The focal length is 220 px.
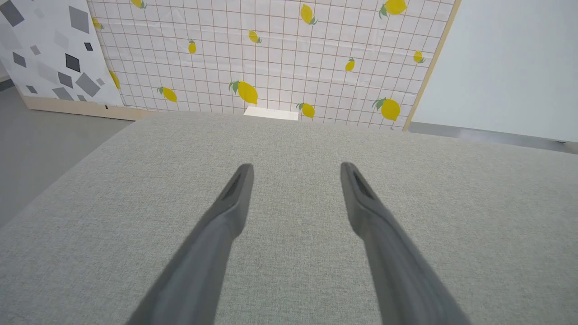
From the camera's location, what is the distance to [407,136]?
406 mm

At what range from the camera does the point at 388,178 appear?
0.946ft

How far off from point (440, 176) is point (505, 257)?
12.1 cm

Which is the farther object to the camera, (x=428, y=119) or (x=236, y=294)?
(x=428, y=119)

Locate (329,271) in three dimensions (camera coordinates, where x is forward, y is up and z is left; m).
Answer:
(0.187, -0.101, -0.035)

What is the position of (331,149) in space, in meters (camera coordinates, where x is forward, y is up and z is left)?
(0.337, 0.007, -0.067)

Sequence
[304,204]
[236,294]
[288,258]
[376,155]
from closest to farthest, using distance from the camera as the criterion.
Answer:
[236,294] → [288,258] → [304,204] → [376,155]

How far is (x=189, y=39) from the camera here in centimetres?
79.5

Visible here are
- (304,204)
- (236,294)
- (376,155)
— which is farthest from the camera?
(376,155)

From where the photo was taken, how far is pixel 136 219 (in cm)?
21.9

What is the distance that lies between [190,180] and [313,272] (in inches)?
6.91

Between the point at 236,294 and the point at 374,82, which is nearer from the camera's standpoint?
the point at 236,294

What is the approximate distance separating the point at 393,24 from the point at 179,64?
798mm

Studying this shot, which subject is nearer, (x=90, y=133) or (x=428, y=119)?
(x=90, y=133)

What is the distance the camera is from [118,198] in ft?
0.79

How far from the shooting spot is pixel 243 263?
0.19 m

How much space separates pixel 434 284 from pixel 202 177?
0.26 m

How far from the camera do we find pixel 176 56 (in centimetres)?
83.9

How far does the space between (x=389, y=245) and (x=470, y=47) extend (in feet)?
3.95

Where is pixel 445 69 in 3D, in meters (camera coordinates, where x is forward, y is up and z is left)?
(0.946, 0.375, -0.696)

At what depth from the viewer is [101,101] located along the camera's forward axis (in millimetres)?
990

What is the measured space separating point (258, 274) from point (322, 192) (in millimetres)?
116

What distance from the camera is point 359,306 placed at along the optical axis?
6.61 inches
